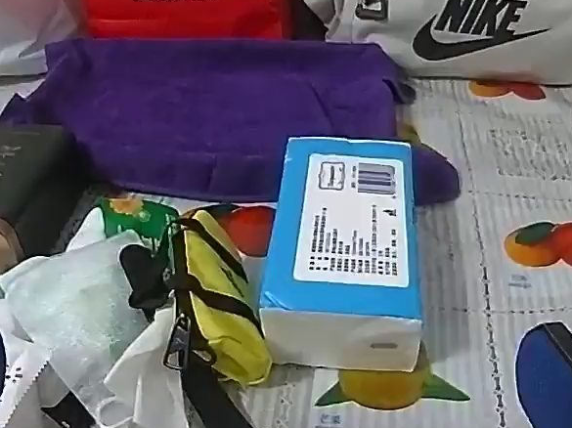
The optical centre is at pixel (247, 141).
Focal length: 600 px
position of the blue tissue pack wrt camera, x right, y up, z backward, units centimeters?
(4.1, -7.4, -32.1)
